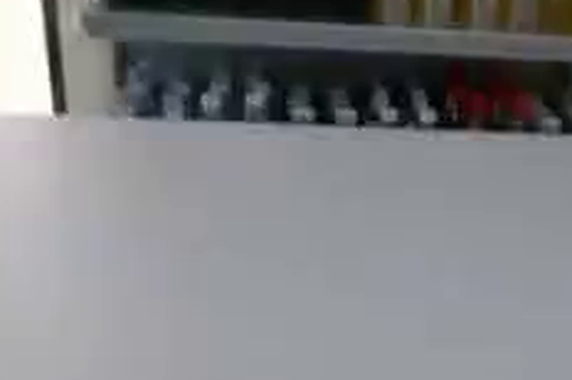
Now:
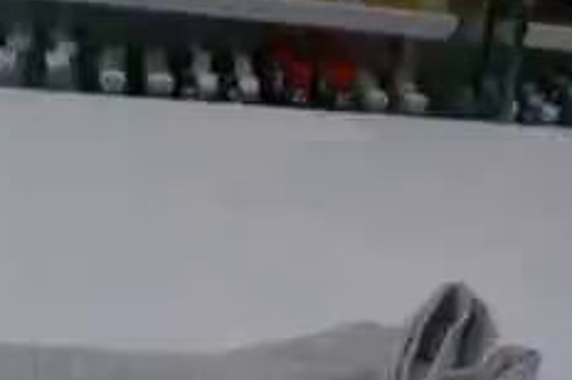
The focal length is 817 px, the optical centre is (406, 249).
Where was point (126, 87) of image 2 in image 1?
[316, 120]
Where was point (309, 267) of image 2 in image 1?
[560, 272]
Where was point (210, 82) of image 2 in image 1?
[391, 115]
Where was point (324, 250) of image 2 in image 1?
[569, 257]
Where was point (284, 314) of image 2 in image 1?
[548, 312]
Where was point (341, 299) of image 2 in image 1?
out of view
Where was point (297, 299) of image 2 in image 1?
[556, 300]
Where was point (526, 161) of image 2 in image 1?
out of view
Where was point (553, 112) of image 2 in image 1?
out of view
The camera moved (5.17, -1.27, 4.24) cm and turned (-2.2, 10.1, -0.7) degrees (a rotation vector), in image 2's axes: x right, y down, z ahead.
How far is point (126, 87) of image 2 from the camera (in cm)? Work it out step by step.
In image 1: (316, 120)
Lens distortion: small
Without the rotation = (316, 120) rotated by (2.2, -10.1, 0.7) degrees = (166, 80)
Shift in x = 166 - 126 = 40 px
Pixels from centre = 166 - 406 = -240 px
Depth = (focal length * move right - pixels from centre * move ahead) / shift = (817 * 5.17 - (-240) * 4.24) / 40 = (4223.89 - (-1017.6)) / 40 = 5241.49 / 40 = 131.0 cm
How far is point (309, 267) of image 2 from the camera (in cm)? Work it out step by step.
In image 1: (560, 272)
Lens distortion: small
Without the rotation = (560, 272) rotated by (2.2, -10.1, 0.7) degrees = (414, 241)
Shift in x = 414 - 309 = 105 px
Pixels from centre = 414 - 406 = 8 px
Depth = (focal length * move right - pixels from centre * move ahead) / shift = (817 * 5.17 - 8 * 4.24) / 105 = (4223.89 - 33.92) / 105 = 4189.97 / 105 = 39.9 cm
